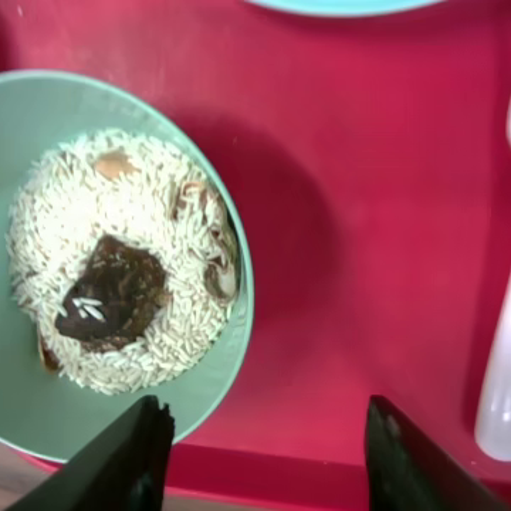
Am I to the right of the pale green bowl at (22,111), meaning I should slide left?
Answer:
Yes.
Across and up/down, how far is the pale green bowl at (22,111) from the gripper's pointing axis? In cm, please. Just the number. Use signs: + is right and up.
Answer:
(-7.4, 5.1)
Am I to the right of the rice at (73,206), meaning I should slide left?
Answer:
Yes.
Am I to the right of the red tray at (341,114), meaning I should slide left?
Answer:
No.
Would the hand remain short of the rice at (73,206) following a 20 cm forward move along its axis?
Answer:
No.
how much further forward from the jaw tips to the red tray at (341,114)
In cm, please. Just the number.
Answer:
9.3
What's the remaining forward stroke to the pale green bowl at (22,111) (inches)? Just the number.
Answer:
2.9
